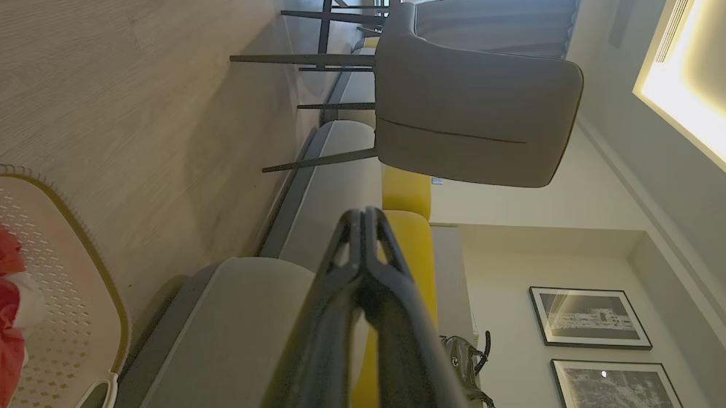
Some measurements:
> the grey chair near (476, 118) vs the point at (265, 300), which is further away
The grey chair near (476, 118).
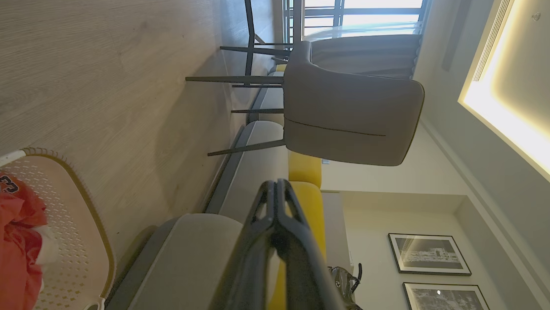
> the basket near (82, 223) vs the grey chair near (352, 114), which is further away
The grey chair.
